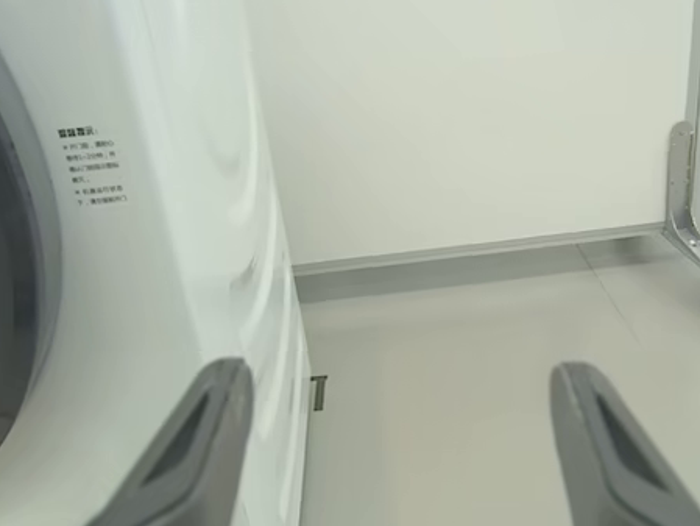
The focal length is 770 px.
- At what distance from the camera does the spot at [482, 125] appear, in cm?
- 115.2 centimeters
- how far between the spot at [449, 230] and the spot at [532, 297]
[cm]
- 17.1 centimeters
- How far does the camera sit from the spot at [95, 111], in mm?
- 445 millimeters
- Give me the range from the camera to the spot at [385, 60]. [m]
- 1.113 meters
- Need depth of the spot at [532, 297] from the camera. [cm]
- 122.1 centimeters
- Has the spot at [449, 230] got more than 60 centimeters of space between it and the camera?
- Yes
